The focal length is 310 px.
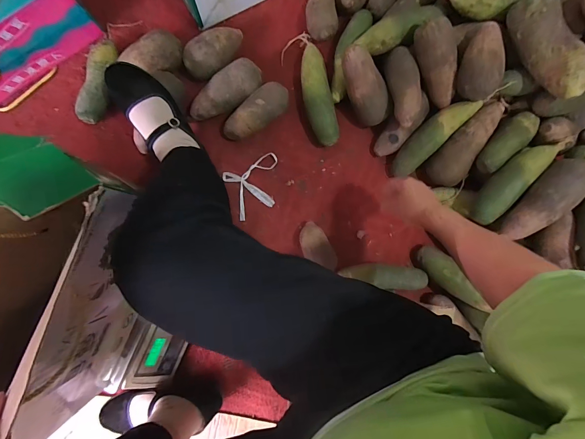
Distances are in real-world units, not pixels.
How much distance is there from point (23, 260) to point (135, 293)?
0.253 metres

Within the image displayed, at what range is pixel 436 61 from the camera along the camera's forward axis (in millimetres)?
571

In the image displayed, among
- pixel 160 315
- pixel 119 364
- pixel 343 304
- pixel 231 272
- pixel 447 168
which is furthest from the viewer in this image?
pixel 447 168

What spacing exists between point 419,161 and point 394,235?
0.168 m

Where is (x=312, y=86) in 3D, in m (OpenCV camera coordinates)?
(0.041, -0.273, 0.625)

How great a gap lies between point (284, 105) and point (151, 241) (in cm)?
48.2

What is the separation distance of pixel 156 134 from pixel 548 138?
73.2 centimetres

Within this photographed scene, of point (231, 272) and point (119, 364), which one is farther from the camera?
point (119, 364)

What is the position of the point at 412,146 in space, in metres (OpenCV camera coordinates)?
(0.246, -0.150, 0.625)

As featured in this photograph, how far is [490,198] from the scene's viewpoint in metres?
0.572

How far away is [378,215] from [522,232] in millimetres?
262

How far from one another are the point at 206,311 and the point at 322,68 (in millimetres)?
546

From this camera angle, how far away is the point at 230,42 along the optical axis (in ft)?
2.093

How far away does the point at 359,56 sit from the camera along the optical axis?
1.843ft

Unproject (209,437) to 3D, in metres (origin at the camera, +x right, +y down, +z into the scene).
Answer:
(-0.171, 0.451, 0.636)

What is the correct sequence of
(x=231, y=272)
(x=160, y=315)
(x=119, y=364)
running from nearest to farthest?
(x=160, y=315) < (x=231, y=272) < (x=119, y=364)

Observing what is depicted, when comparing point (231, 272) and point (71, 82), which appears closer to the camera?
point (231, 272)

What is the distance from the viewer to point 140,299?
26.7cm

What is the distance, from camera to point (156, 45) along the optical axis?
0.604 m

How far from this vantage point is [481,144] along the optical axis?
60.1 centimetres

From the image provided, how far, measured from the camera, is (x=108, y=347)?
1.589 ft

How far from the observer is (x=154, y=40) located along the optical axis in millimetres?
605
